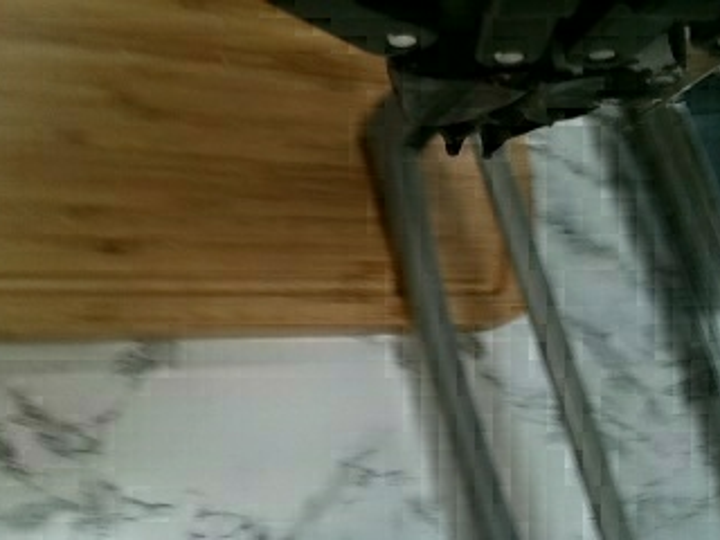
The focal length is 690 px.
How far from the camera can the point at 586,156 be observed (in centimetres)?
44.2

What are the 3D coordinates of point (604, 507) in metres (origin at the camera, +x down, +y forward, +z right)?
(0.093, 0.276, 0.096)

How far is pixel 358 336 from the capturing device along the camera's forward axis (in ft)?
1.11

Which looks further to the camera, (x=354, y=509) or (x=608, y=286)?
(x=608, y=286)

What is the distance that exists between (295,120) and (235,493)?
17.7 cm

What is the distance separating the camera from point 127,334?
0.924ft

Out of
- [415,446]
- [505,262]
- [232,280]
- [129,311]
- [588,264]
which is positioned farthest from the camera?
[588,264]

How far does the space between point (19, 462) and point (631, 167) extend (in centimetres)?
37.7

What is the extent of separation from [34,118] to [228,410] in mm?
149

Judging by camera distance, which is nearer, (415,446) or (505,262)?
(415,446)

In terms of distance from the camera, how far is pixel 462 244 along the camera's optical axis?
14.03 inches

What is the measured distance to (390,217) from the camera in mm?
338

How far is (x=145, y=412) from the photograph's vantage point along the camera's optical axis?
11.33 inches

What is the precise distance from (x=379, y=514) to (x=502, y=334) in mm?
119

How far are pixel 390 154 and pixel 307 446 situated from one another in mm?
144

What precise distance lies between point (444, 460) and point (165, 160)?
0.19 m

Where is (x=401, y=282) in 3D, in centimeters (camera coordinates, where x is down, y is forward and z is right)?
(0.6, 33.6, 2.0)

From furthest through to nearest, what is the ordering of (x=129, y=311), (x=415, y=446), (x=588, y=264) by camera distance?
(x=588, y=264) → (x=415, y=446) → (x=129, y=311)

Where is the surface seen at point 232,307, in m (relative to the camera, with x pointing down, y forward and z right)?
(0.016, 0.300, -0.055)

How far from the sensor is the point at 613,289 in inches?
16.44

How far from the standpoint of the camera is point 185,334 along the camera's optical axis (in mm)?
294

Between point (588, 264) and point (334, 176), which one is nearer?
point (334, 176)

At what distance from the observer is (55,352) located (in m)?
0.28
